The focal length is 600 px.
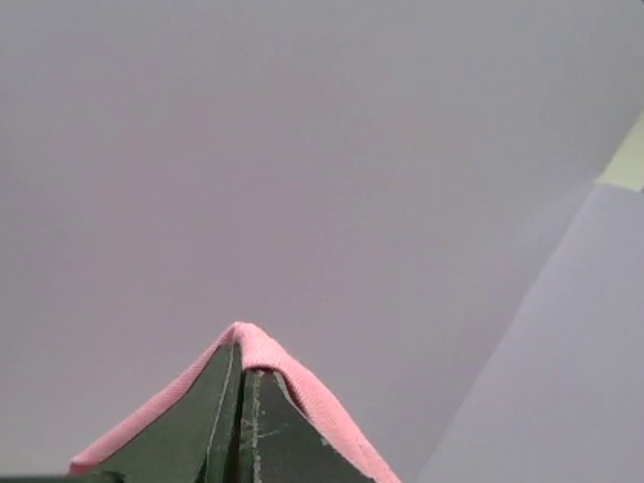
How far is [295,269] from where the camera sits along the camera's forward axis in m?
0.946

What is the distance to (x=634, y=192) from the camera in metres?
1.072

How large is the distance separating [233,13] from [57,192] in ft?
1.067

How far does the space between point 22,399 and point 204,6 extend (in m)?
0.610

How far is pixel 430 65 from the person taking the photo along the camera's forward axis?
2.973 ft

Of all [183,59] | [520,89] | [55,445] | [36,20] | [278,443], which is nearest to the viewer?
[278,443]

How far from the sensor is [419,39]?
884mm

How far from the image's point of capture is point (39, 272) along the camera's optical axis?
784 mm

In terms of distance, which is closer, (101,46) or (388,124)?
(101,46)

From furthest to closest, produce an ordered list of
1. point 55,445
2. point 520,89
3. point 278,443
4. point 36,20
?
point 520,89 > point 55,445 > point 36,20 > point 278,443

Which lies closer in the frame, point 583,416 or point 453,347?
point 583,416

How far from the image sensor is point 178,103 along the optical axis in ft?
2.553

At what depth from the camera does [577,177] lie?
1.111 metres

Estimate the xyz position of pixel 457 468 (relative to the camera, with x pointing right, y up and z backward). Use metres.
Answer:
(0.266, -0.447, -1.182)

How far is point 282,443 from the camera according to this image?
8.4 centimetres

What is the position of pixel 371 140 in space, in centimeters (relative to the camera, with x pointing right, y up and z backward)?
(7.3, 15.2, -91.3)

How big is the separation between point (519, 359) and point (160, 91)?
32.15 inches

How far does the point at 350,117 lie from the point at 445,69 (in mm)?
167

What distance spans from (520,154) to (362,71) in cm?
34.1

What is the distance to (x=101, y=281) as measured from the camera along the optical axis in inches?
32.44

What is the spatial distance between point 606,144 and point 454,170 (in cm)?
32.2

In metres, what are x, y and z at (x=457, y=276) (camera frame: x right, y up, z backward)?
(0.240, -0.064, -1.087)

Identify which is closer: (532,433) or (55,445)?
(55,445)
